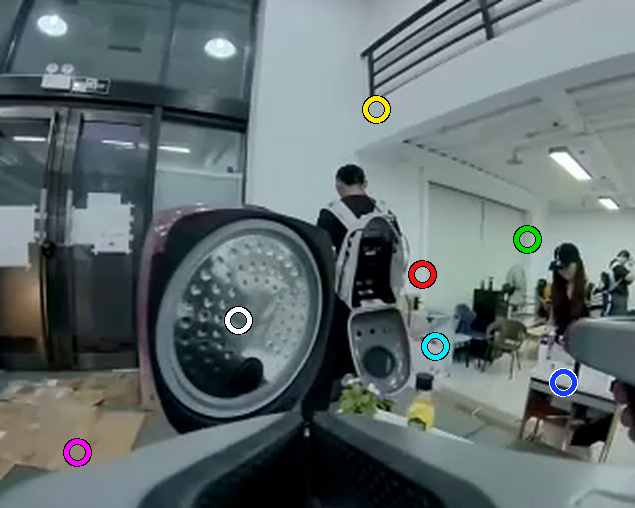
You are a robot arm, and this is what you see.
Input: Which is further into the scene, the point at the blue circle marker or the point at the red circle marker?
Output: The point at the red circle marker
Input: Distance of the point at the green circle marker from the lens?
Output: 18.2 ft
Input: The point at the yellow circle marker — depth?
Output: 10.0 ft
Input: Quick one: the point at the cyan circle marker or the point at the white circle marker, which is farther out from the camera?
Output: The point at the cyan circle marker
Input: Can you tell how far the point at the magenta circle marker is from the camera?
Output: 3.9 ft
